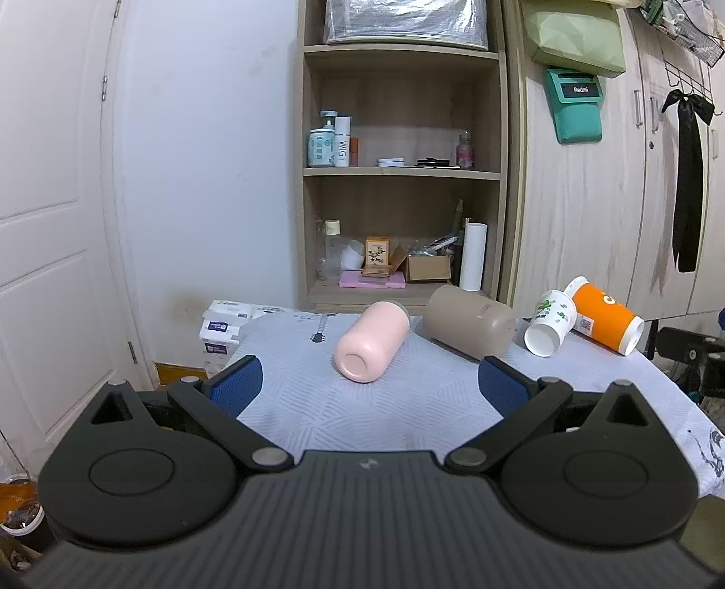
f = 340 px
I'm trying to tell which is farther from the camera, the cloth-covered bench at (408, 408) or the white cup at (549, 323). the white cup
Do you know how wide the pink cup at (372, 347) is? roughly 6cm
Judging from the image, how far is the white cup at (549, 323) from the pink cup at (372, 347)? roughly 23cm
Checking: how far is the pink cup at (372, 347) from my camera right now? roughly 34cm
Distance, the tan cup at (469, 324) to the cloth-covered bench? roughly 13cm
